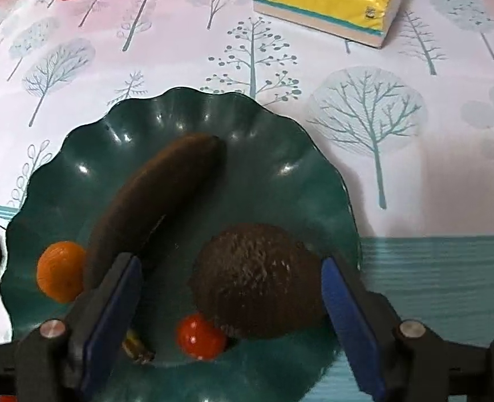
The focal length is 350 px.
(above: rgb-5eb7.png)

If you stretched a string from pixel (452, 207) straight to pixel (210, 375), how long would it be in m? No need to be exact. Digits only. 0.19
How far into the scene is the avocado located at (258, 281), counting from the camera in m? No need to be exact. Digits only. 0.15
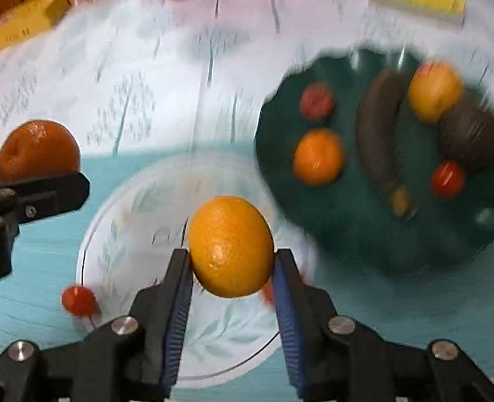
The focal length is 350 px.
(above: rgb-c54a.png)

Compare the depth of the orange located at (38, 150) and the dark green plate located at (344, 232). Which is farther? dark green plate
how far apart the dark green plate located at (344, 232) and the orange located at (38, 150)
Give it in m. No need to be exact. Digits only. 0.21
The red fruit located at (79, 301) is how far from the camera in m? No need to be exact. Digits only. 0.25
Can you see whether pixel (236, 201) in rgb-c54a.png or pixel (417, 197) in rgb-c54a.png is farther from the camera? pixel (417, 197) in rgb-c54a.png
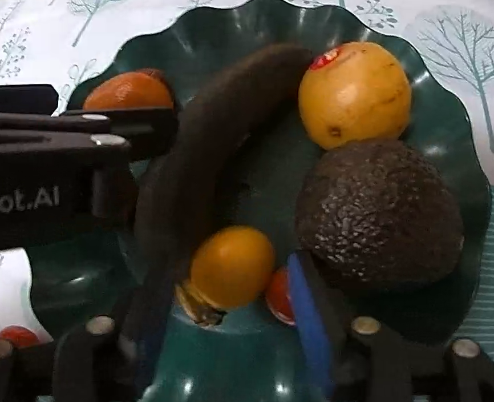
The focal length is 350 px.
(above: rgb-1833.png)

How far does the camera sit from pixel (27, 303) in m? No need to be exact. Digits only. 0.18
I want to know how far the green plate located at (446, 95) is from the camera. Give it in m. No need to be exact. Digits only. 0.15
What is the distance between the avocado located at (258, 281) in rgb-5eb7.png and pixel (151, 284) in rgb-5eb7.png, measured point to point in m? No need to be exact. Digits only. 0.09
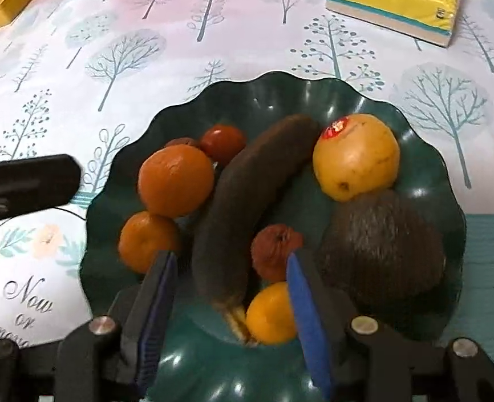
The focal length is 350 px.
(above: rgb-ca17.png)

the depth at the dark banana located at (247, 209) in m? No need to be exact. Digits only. 0.19
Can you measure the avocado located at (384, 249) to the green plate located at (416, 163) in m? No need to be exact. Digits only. 0.08
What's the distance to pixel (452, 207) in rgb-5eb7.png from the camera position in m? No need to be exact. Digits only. 0.21
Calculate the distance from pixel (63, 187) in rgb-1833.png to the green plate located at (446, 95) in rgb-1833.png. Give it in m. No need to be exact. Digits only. 0.17
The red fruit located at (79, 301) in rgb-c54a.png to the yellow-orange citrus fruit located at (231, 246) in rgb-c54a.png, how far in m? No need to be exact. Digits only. 0.20
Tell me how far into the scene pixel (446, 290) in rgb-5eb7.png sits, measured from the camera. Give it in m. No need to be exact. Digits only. 0.19
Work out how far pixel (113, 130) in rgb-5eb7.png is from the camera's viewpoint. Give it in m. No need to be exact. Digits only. 0.25
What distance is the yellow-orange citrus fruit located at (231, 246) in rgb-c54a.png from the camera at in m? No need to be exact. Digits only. 0.11
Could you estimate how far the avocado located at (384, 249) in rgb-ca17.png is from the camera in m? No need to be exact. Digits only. 0.15
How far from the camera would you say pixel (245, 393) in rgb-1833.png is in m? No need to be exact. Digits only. 0.13
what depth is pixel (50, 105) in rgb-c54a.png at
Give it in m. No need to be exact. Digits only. 0.41
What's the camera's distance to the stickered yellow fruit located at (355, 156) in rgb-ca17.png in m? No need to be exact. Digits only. 0.18
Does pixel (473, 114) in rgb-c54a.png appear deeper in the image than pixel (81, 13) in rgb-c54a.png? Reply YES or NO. NO
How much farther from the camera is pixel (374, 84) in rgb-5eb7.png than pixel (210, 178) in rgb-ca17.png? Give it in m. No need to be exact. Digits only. 0.06
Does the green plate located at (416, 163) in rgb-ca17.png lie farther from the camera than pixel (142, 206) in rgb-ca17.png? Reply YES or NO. NO
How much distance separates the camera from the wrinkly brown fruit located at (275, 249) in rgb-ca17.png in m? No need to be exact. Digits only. 0.18
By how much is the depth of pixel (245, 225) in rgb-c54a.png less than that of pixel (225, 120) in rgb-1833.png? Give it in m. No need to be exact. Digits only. 0.04
